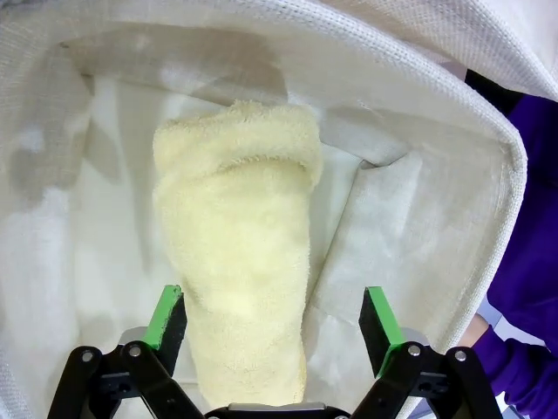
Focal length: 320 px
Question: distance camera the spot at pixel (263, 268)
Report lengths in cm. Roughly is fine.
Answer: 14 centimeters or so.

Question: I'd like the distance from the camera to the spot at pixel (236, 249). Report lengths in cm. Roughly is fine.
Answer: I'd estimate 13 centimeters.

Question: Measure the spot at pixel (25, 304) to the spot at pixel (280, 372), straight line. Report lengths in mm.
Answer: Straight line: 147 millimeters.

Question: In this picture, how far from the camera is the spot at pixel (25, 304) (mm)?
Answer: Roughly 120 millimeters.

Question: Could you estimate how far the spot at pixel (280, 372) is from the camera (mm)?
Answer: 170 millimeters from the camera.

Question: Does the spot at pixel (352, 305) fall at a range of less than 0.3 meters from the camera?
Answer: Yep

